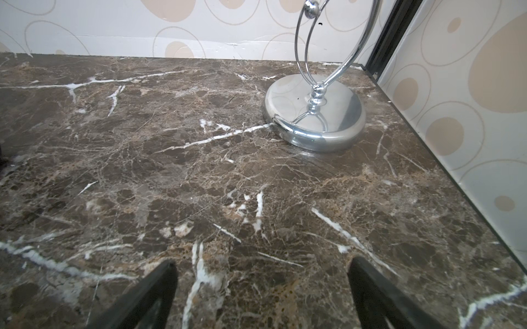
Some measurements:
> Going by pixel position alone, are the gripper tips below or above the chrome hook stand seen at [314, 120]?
below
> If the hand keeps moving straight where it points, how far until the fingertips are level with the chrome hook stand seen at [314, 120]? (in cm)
17.6
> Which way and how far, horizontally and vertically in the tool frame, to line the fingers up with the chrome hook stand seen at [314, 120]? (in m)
0.067 to the right / 0.028 up
